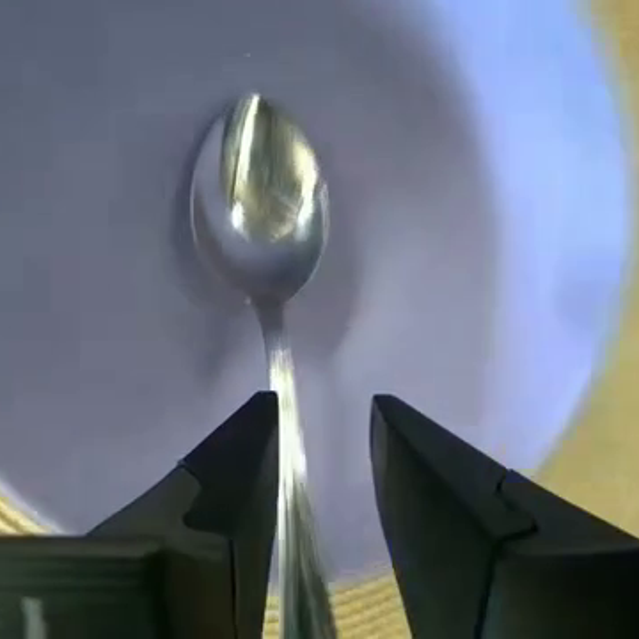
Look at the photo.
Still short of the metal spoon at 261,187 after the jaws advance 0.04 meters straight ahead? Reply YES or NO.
YES
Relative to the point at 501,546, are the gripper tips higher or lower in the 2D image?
higher
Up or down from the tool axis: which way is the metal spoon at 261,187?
up
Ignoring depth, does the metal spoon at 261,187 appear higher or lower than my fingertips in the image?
higher
